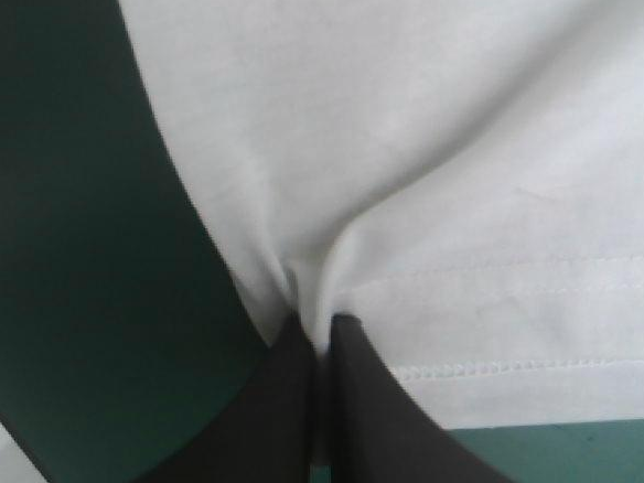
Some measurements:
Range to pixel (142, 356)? 11.5 cm.
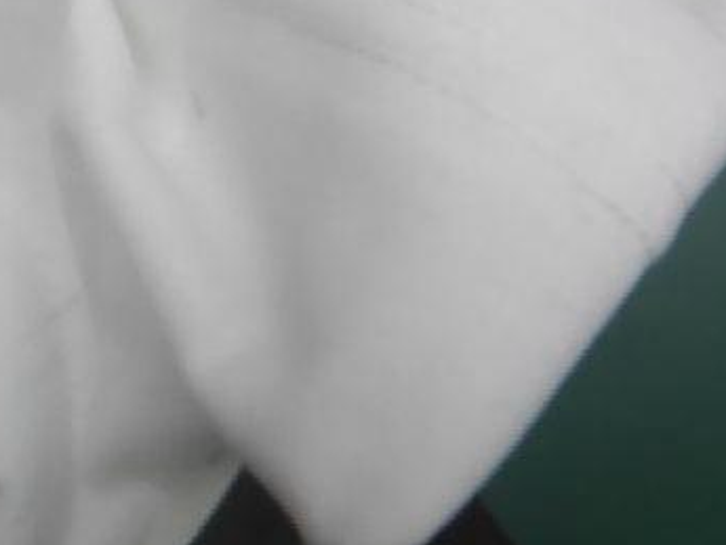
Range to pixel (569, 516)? 19.9 cm.
